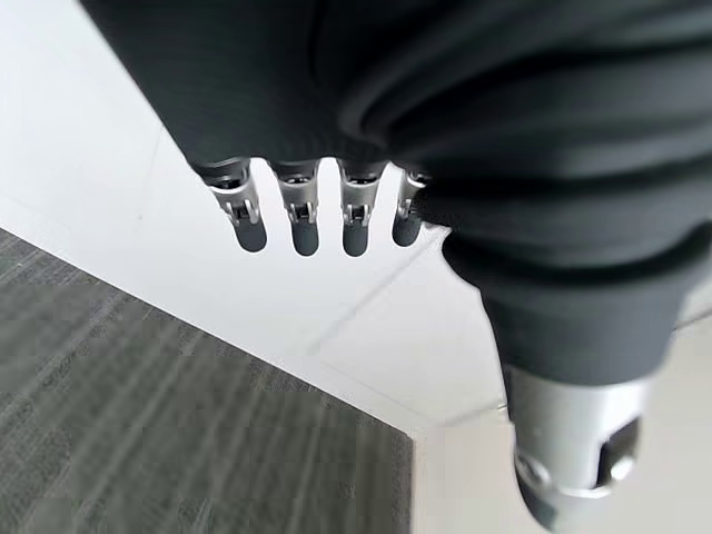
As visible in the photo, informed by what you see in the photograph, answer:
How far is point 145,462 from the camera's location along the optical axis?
20.88 inches

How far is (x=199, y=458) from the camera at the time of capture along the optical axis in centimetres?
57.0

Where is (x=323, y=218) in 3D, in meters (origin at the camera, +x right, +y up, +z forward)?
(-0.065, 0.113, 0.564)

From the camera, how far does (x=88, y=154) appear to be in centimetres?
57.0

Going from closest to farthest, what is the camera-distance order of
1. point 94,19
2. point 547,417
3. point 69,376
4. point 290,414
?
point 94,19
point 547,417
point 69,376
point 290,414

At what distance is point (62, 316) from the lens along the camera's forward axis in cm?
58.1

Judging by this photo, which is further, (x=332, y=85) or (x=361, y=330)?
(x=361, y=330)

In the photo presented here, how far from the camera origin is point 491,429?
2.359 feet

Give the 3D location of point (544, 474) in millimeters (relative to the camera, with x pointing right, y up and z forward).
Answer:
(47, -48, 90)

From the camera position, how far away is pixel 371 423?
78.4 centimetres

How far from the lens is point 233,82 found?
0.07m

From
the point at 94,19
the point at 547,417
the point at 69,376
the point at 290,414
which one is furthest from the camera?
the point at 290,414

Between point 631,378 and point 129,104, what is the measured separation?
0.64 meters

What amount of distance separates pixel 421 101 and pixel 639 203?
1.47 inches

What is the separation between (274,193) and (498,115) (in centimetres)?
53.7

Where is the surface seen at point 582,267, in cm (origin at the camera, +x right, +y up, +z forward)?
(3.8, 0.4, 6.1)

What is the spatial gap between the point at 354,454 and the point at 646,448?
495mm

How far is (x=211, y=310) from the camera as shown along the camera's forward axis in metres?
0.78

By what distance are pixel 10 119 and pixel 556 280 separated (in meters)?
0.83

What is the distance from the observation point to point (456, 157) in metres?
0.06

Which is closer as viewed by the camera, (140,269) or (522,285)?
(522,285)

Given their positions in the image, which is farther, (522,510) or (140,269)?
(140,269)
